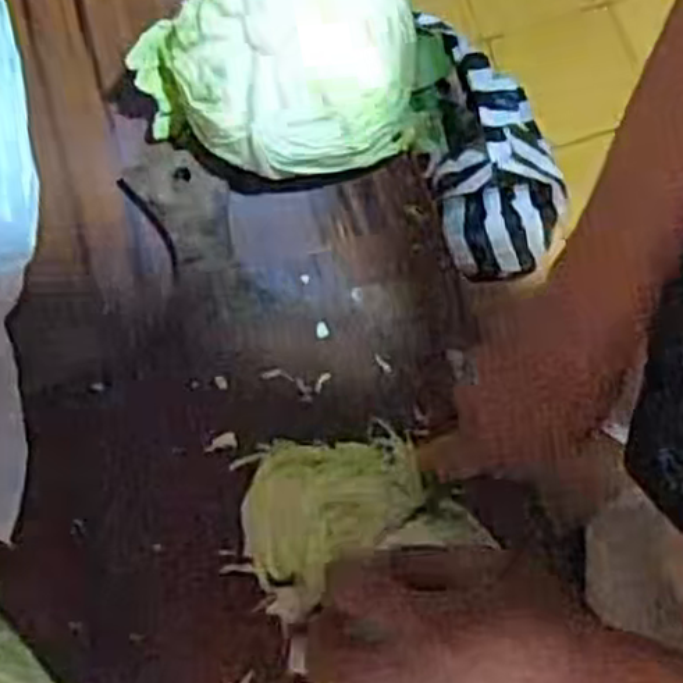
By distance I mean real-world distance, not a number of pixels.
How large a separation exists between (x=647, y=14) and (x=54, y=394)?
118.5 cm

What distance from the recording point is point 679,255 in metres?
0.473

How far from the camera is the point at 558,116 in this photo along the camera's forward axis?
1376 millimetres

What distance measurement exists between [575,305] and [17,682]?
0.352m

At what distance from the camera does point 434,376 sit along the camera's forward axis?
0.607m

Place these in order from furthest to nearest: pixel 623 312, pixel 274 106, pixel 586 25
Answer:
pixel 586 25 > pixel 274 106 > pixel 623 312

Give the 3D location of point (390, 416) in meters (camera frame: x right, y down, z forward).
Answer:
(0.029, 0.043, 0.603)

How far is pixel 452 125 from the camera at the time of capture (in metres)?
1.278

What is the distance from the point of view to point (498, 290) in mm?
1307

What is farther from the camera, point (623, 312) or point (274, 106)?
point (274, 106)

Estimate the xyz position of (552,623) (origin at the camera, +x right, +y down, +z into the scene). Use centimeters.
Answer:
(9.5, 12.4, 46.2)

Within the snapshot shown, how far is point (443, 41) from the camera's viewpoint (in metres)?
1.213

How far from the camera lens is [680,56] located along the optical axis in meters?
0.441

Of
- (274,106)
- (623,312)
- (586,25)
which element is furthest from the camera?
(586,25)

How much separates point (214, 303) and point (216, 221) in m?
0.053

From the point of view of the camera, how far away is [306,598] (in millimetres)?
571

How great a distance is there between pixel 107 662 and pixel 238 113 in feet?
1.023

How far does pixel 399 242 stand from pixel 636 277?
0.188 m

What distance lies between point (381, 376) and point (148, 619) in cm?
18.6

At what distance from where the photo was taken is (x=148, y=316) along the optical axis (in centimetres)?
61.9

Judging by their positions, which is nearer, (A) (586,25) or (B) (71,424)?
(B) (71,424)

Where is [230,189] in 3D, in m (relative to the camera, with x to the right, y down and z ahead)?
(-0.069, -0.096, 0.635)

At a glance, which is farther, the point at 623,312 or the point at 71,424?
the point at 71,424
